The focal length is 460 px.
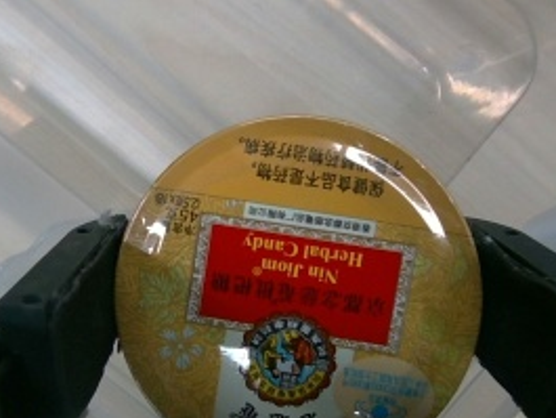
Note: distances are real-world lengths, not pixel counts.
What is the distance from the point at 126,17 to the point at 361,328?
163 millimetres

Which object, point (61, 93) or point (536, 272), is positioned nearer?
point (536, 272)

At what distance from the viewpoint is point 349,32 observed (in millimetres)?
191

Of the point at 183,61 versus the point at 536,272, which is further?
the point at 183,61

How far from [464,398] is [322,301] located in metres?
0.155

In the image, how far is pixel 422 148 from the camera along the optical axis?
0.195m

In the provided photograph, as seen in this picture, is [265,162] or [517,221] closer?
[265,162]

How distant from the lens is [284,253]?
0.269 feet

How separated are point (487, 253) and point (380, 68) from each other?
0.124 m

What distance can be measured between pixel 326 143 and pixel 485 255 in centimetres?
3.7

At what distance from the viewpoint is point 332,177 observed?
0.083 metres

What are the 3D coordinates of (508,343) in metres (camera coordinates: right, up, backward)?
(0.040, -0.023, -0.081)

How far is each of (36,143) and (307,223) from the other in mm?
152

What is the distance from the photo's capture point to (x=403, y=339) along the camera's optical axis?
0.082m

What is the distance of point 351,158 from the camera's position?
83 mm

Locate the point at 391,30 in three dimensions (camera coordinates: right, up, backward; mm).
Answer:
(46, 73, -192)

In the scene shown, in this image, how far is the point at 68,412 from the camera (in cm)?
6.7

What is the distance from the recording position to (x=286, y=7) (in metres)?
0.189

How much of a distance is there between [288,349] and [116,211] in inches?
5.15

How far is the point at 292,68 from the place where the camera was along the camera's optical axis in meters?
0.190

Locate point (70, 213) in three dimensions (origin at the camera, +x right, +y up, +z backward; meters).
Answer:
(-0.088, -0.002, -0.189)
